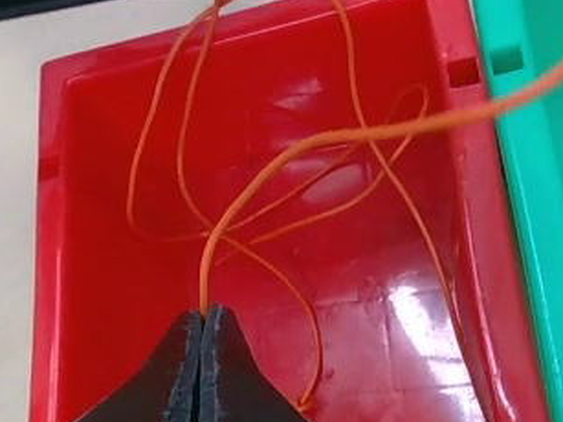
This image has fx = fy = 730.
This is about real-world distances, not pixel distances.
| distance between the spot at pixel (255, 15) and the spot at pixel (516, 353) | 0.107 metres. |
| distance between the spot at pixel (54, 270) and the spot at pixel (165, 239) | 0.066 metres. |
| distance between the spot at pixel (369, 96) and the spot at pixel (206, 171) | 0.068 metres. |
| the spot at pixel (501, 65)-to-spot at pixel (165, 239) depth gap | 0.082 metres. |
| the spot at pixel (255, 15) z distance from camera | 0.194 metres. |
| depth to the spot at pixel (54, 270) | 0.186 metres. |
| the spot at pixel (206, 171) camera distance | 0.258 metres. |
